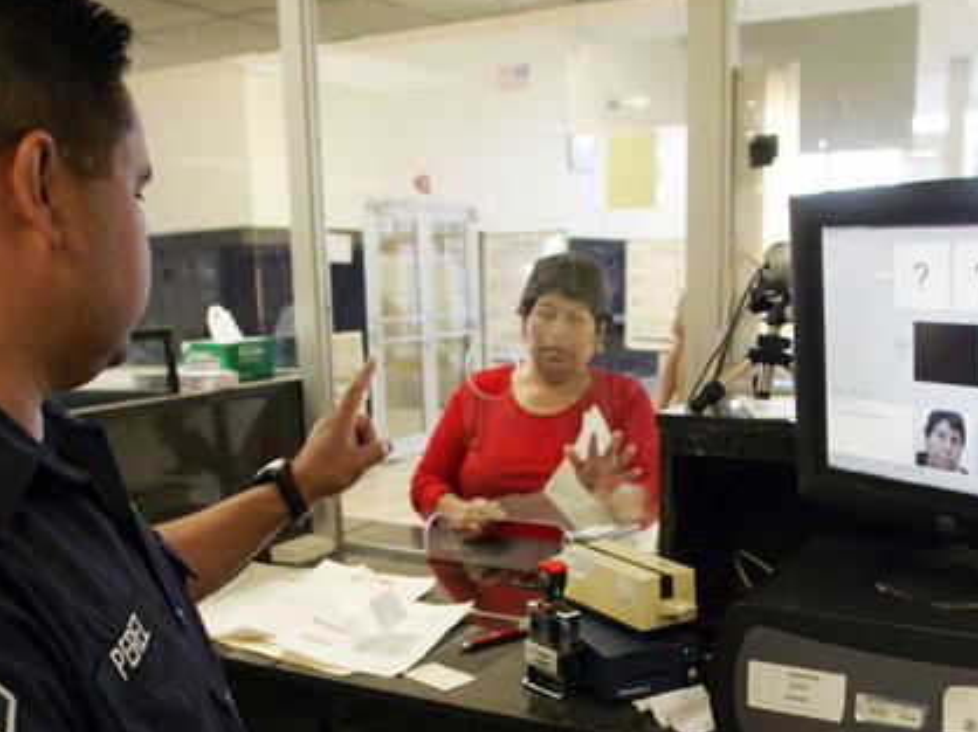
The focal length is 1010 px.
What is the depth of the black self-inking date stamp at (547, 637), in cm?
130.8
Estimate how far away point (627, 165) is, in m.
2.36
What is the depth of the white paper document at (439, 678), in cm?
139.8
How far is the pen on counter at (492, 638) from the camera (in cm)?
151.5
